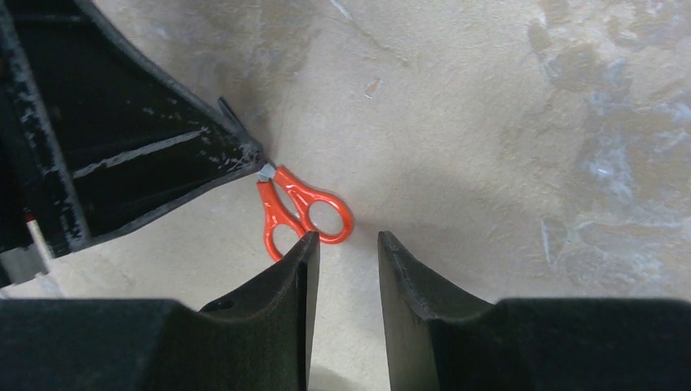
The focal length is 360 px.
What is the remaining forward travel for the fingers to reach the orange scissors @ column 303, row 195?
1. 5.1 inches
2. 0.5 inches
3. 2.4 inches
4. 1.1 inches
4.

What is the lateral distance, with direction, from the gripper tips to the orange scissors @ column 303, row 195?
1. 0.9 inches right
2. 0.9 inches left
2.

